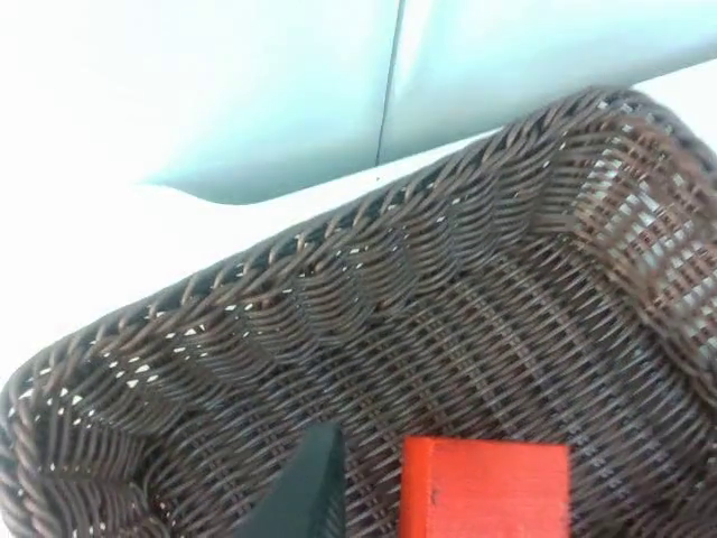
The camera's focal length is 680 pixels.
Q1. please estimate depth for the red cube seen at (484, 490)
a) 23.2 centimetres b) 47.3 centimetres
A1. a

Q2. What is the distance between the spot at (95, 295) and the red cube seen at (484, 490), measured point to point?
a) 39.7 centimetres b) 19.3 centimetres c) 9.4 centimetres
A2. b

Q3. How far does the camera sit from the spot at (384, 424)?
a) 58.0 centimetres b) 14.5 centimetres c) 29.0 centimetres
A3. c

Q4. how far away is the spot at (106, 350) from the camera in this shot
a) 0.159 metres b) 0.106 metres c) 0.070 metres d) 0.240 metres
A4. d

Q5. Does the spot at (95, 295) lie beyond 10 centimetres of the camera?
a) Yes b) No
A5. a

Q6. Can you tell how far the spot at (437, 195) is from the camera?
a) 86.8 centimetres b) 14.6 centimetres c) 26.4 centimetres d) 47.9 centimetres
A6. c

